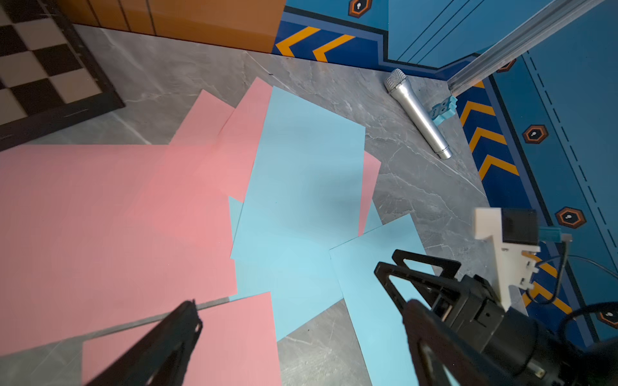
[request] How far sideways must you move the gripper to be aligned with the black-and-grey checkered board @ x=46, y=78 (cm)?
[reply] 29 centimetres left
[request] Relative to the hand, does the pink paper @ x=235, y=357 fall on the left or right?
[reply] left
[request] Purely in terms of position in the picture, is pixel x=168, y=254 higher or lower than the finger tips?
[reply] higher
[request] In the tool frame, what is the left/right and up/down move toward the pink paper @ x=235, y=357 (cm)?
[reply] 9 centimetres left, 22 centimetres down
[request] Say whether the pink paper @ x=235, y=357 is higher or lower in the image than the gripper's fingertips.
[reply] lower
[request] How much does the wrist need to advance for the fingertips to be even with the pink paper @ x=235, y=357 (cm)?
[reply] 10 centimetres
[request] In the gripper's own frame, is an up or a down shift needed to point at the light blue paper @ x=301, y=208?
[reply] down
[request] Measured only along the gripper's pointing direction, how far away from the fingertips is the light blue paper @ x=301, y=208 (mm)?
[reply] 251 millimetres
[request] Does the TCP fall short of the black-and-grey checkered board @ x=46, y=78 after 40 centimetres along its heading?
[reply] no
